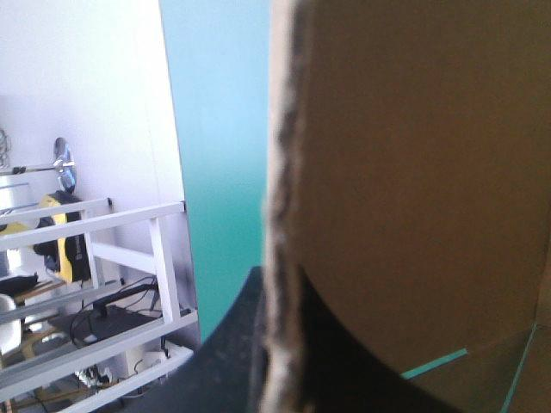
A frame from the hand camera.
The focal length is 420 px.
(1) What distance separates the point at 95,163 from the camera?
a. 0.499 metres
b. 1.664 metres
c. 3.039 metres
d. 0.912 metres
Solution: c.
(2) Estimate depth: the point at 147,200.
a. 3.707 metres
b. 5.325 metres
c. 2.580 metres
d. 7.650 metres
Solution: c.
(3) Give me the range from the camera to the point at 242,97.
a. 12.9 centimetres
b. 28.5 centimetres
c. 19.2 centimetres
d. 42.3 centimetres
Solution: d.
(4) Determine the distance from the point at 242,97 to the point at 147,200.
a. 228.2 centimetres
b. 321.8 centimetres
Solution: a.
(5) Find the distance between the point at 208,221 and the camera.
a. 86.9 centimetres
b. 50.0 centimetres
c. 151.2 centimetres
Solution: b.
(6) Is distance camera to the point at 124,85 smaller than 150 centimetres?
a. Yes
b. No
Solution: b.
